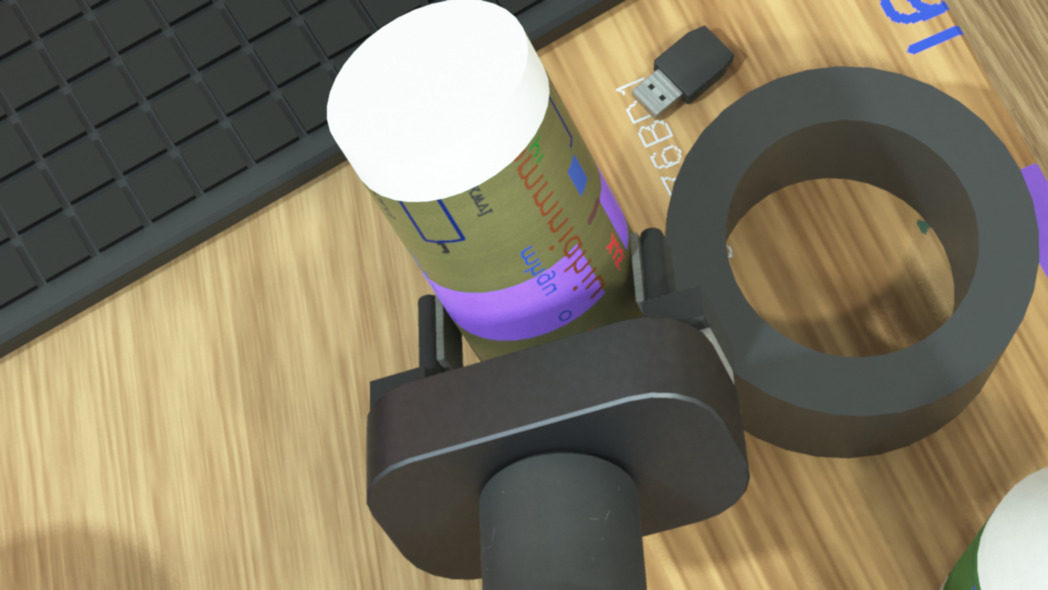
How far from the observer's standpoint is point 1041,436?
0.736 meters

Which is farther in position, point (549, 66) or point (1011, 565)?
point (549, 66)

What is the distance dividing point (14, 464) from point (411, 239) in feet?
0.634

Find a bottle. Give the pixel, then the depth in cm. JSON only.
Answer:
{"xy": [484, 177], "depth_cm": 58.8}

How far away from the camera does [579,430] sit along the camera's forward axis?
588mm

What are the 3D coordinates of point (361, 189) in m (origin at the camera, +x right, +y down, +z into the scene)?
(-0.053, -0.034, 0.766)

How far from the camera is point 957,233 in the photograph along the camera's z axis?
73.6 centimetres

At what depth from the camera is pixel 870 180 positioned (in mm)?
762

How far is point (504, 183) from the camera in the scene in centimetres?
59.2

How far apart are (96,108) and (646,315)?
232 millimetres

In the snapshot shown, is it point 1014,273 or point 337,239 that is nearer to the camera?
point 1014,273

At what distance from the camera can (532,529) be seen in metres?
0.576

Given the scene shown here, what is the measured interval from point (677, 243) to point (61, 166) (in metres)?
0.200

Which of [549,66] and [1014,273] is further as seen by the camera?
[549,66]

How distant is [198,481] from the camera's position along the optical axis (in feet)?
2.413

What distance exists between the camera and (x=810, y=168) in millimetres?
756

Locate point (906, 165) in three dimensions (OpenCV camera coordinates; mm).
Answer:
(120, -40, 739)

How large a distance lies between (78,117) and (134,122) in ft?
0.063
